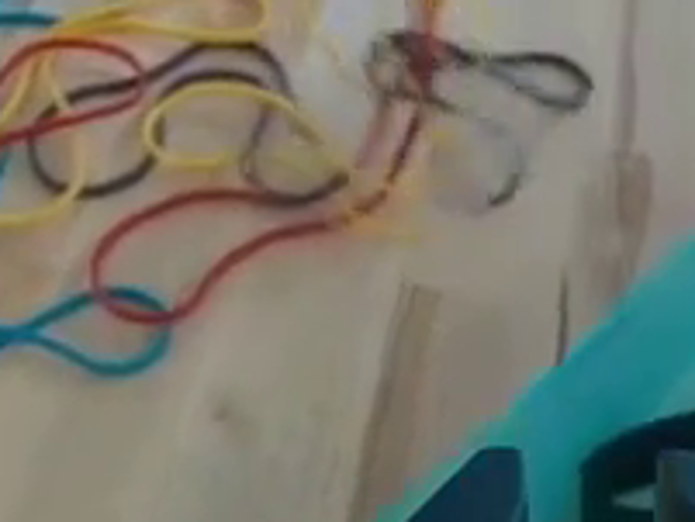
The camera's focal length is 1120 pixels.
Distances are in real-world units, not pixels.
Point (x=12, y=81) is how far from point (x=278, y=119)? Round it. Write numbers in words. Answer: eight centimetres
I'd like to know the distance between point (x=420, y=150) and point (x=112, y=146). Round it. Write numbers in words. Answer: nine centimetres
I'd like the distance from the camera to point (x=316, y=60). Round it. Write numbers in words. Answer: thirty-five centimetres
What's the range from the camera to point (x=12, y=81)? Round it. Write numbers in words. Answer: thirty-five centimetres
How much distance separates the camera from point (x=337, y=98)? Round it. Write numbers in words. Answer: thirty-four centimetres
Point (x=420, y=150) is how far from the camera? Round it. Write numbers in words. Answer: thirty-three centimetres
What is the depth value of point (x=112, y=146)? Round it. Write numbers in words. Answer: thirty-three centimetres
